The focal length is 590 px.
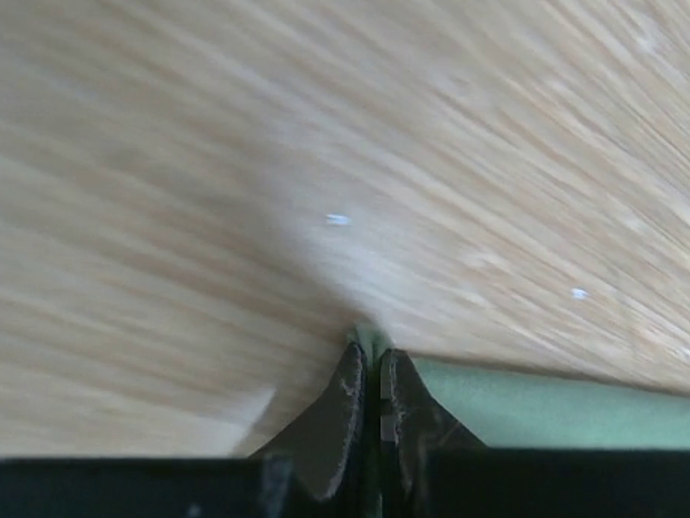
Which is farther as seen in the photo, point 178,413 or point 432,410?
point 178,413

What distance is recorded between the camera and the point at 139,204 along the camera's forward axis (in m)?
0.124

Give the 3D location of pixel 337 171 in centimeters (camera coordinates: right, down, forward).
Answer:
(-0.2, -2.0, 13.6)

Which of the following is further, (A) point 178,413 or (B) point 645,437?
(B) point 645,437

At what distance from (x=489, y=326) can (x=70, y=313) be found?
10.5 centimetres

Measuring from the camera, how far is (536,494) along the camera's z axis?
31mm

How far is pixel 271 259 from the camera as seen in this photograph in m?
0.137

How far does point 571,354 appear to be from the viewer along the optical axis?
18.0 centimetres

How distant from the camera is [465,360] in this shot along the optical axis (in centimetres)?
16.5

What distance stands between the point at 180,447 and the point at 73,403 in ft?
0.087

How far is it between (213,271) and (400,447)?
0.217 ft

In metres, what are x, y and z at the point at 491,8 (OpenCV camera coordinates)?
(0.034, -0.058, 0.137)

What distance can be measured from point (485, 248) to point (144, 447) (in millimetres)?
98

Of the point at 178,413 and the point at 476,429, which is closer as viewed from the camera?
the point at 178,413

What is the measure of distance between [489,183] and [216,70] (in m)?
0.072

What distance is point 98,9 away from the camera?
0.367 ft

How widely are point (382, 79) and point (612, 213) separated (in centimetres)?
8.2

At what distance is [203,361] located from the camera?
0.454ft

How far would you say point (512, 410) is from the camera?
177mm

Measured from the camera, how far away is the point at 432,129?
0.463 ft

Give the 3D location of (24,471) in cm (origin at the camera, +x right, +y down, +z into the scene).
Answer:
(-1.8, 1.2, 3.4)

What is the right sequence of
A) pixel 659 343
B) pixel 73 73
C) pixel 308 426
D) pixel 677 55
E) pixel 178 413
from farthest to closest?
pixel 659 343 → pixel 677 55 → pixel 178 413 → pixel 73 73 → pixel 308 426

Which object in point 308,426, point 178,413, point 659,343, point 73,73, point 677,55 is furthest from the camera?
point 659,343
